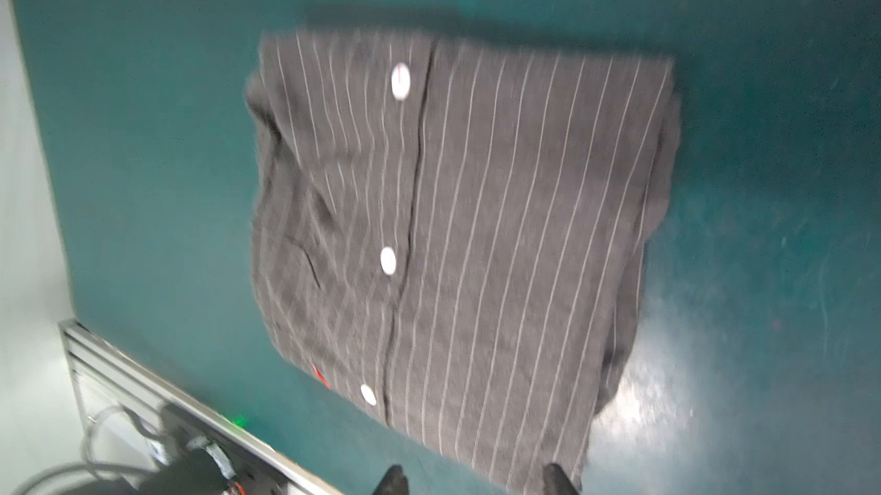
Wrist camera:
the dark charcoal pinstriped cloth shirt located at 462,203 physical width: 25 cm
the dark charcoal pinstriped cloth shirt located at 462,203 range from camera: 17 cm
